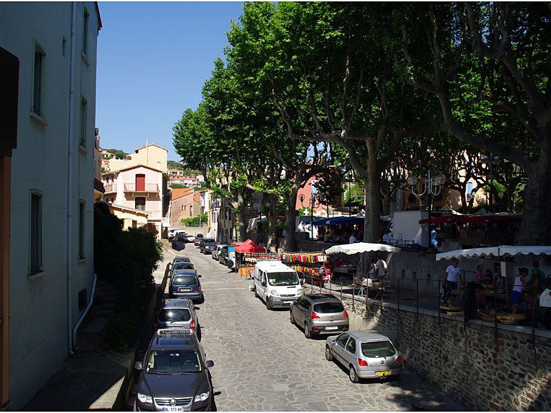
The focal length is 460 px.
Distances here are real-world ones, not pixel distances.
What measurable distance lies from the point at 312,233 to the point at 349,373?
2536 cm

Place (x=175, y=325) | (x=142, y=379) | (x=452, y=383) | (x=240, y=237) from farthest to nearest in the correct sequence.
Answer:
(x=240, y=237)
(x=175, y=325)
(x=452, y=383)
(x=142, y=379)

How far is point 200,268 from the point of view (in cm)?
3948

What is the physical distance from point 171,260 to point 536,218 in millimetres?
34476

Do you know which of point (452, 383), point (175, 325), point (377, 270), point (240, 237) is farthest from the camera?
point (240, 237)

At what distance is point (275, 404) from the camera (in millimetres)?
12391

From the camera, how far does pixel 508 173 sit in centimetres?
3441

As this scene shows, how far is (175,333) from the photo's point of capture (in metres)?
13.5

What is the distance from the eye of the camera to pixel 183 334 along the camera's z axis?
43.8ft

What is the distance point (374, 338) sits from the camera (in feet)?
47.1

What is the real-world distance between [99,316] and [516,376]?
12754 mm

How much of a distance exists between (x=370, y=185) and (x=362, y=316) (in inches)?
307

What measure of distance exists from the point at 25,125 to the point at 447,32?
16.2m

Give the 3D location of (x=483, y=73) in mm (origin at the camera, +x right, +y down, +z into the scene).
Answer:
(8330, -5347, 18628)

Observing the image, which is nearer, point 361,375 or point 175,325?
point 361,375

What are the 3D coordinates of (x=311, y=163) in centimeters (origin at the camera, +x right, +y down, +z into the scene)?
(320, -381, 4115)

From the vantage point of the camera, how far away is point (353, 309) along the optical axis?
2025cm

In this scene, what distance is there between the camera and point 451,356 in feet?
45.3

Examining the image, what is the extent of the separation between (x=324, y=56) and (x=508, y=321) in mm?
15475

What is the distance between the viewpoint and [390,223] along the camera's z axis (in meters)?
37.8

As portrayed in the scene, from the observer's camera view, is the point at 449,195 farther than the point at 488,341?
Yes

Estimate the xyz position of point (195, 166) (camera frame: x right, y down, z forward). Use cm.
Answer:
(-846, -417, 4898)

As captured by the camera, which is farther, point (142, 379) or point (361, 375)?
point (361, 375)
